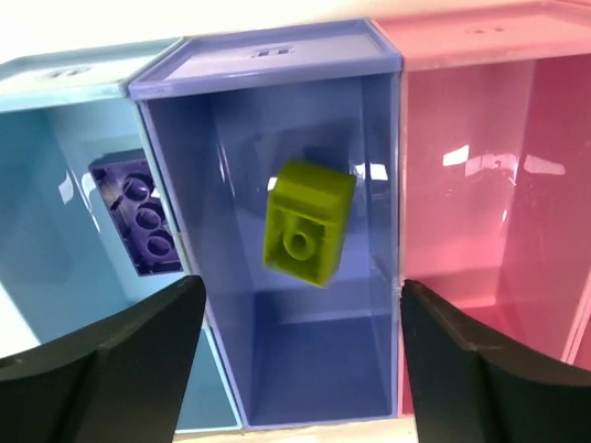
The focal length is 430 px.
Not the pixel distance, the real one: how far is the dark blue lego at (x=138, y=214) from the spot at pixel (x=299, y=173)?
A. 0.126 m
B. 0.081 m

B. 0.081 m

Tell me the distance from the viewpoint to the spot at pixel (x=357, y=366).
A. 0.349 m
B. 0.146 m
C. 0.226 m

C. 0.226 m

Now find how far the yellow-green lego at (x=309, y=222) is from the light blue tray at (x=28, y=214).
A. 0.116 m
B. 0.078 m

A. 0.116 m

